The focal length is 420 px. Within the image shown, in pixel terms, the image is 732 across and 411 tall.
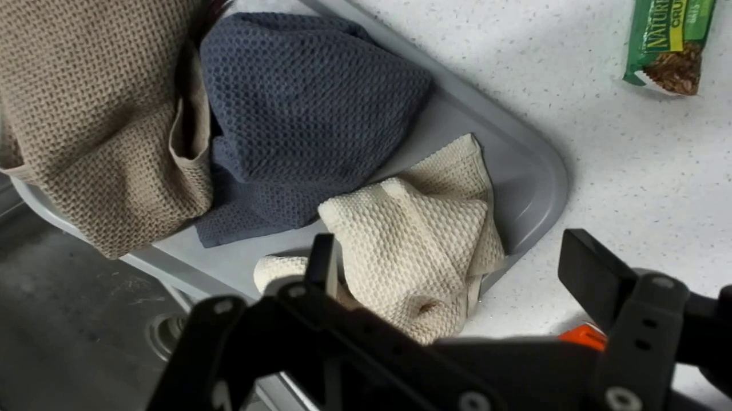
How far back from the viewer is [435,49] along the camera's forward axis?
30.7 centimetres

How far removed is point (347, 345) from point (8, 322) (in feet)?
2.545

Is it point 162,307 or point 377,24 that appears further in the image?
point 162,307

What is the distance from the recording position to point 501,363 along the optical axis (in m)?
0.087

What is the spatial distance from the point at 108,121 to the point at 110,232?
0.090 metres

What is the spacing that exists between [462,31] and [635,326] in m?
0.258

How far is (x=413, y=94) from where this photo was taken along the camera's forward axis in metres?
0.281

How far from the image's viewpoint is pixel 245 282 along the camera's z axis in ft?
1.355

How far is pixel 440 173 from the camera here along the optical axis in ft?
1.121

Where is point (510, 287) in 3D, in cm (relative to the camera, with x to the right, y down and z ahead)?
(13.2, 8.2, 39.2)

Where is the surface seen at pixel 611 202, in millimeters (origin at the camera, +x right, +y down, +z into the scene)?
(200, 2, 346)

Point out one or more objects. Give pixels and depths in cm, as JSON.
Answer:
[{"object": "brown cloth", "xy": [103, 125], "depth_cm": 28.7}, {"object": "cream cloth", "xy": [412, 246], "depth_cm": 30.6}, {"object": "dark blue cloth", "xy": [309, 103], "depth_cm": 27.1}]

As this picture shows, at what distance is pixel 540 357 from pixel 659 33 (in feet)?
0.900

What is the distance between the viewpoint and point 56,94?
0.272m

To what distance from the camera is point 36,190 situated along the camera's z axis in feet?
1.217

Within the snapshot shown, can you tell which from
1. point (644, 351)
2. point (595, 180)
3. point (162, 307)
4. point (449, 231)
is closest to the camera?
point (644, 351)

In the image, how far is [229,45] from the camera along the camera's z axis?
10.00 inches
